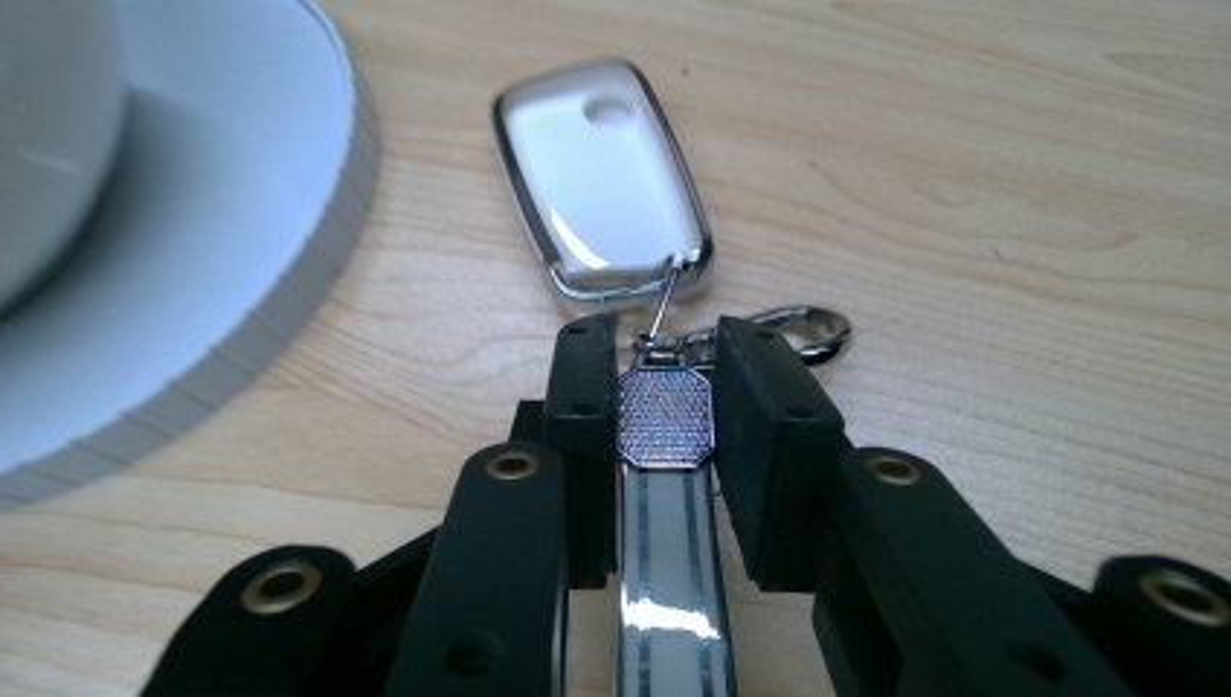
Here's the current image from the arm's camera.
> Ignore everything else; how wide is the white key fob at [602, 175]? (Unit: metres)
0.040 metres
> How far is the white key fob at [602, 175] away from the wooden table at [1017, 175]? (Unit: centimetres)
10.4 centimetres
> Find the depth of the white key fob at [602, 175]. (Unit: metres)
0.147 metres
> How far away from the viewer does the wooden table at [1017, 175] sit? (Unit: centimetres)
15.6 centimetres
